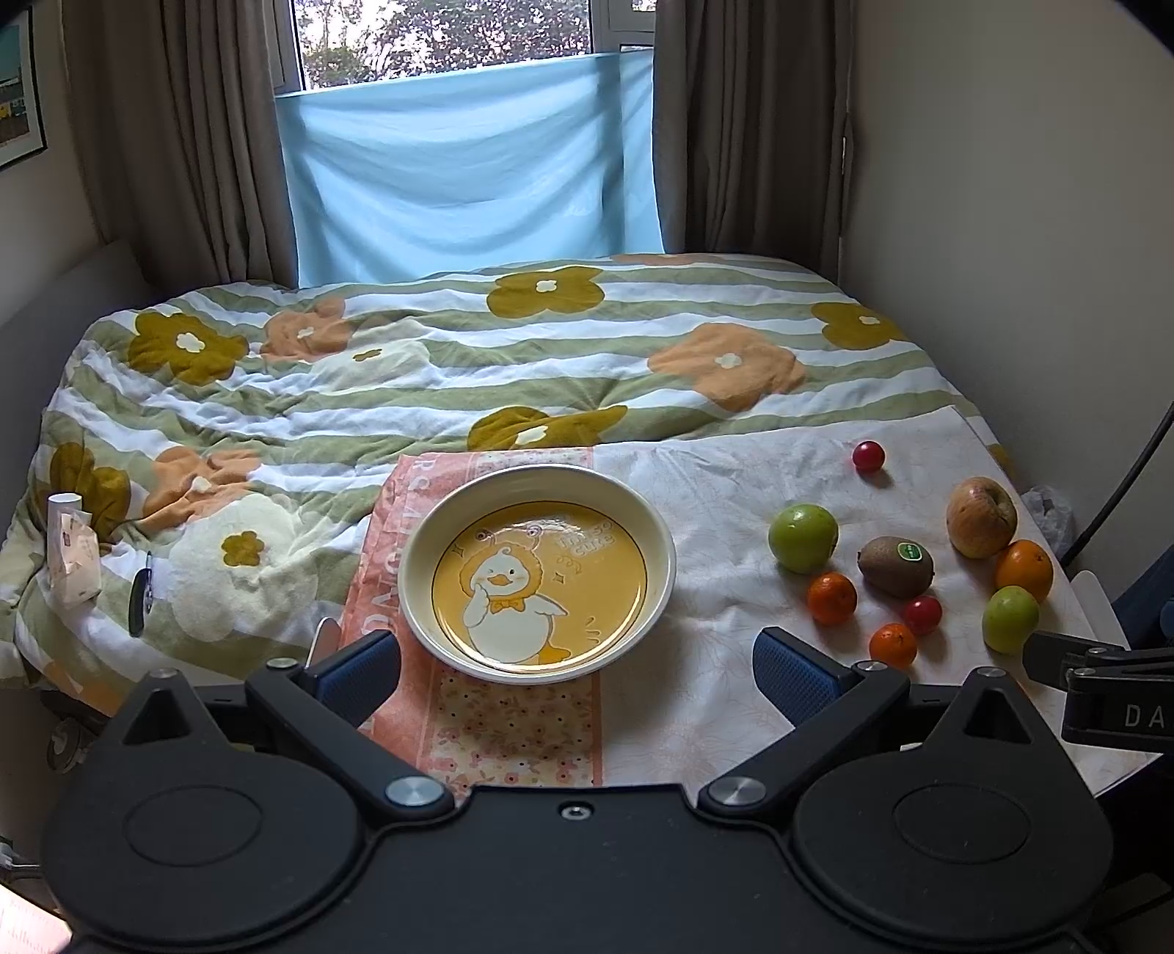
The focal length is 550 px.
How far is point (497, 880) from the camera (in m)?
0.048
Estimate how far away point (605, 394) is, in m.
0.926
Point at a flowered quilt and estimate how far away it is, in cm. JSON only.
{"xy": [230, 432], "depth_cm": 90.5}
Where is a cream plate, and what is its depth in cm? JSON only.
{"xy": [536, 574], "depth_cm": 41.0}
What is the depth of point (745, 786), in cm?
6.2
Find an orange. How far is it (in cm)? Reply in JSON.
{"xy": [829, 594], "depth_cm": 35.5}
